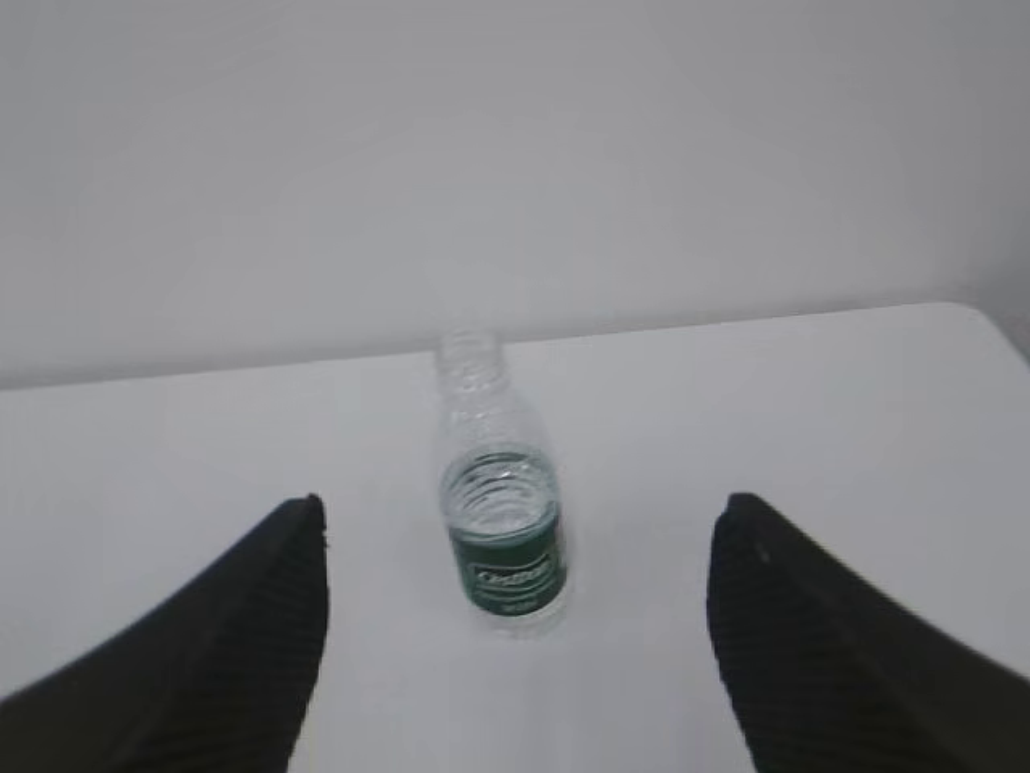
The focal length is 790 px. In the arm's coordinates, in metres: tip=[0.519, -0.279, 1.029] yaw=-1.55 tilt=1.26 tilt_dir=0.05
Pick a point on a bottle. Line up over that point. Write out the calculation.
Bottle: at (501, 522)
Spot straight below the gripper: below the picture
Offset right in the picture ≈ -0.016 m
Offset up in the picture ≈ 0.148 m
Picture right, in the arm's axes = (cos(yaw), sin(yaw)) = (cos(-1.55), sin(-1.55)) = (0.021, -1.000)
Picture up, in the arm's axes = (-sin(yaw), cos(yaw)) = (1.000, 0.021)
Move = offset right * picture right + offset up * picture up = -0.016 * (0.021, -1.000) + 0.148 * (1.000, 0.021) = (0.148, 0.019) m
Target = tip + move = (0.519, -0.279) + (0.148, 0.019) = (0.667, -0.260) m
Length of the move = sqrt(0.148^2 + 0.019^2) = 0.149 m
Lined up before the move (within 0.02 m)? 0.149 >= 0.02, so no
